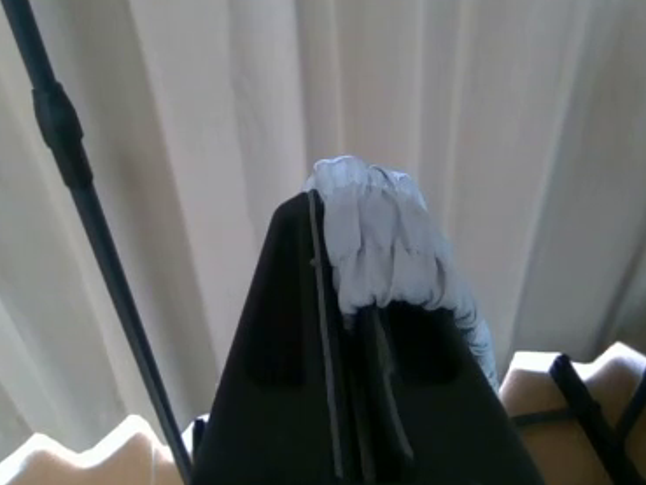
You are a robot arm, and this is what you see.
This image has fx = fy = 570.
From where the picture was taken, point (604, 193) is about 0.904 m away.
From where the picture was taken, point (284, 7) is about 0.631 m away.
From where the picture was taken, point (513, 30) is about 0.692 m away.
From where the picture was taken, point (548, 97) is about 0.737 m away.
